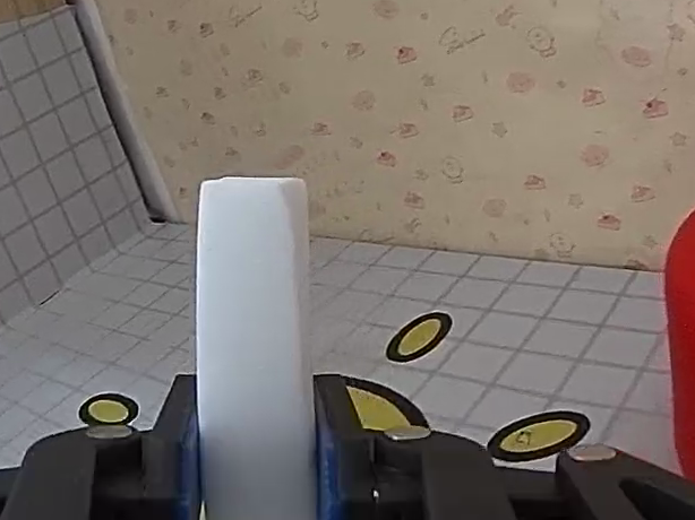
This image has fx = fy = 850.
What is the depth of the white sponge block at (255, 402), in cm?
11.1
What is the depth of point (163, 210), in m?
0.54
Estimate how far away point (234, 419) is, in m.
0.11
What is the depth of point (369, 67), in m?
0.37
